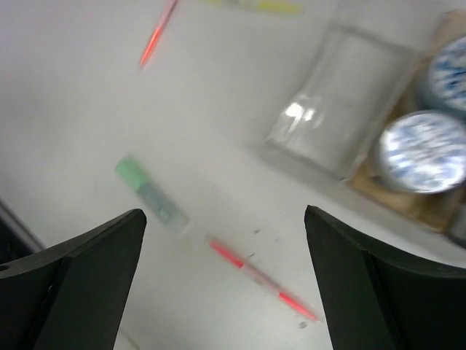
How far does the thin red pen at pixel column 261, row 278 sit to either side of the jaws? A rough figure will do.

Right 35 millimetres

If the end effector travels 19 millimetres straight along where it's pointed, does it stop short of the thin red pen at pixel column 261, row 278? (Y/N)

Y

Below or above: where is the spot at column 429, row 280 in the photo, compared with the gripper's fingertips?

Below

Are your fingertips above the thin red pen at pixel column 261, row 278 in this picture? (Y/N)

Y

